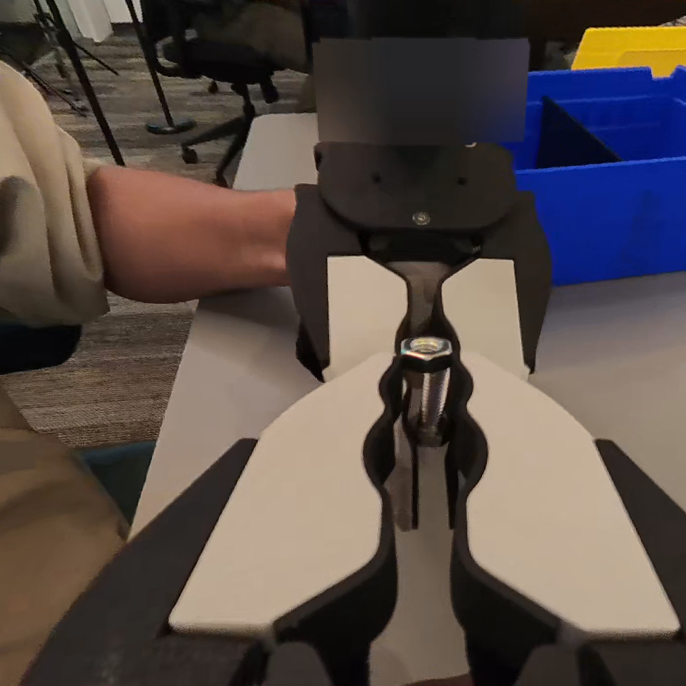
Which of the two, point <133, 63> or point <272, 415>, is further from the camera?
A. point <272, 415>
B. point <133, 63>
B. point <133, 63>
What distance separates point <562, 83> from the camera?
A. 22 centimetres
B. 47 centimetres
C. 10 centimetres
B. 47 centimetres
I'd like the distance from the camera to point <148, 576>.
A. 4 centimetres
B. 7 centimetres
B. 7 centimetres
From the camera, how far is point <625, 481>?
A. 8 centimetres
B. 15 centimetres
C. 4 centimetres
A. 8 centimetres
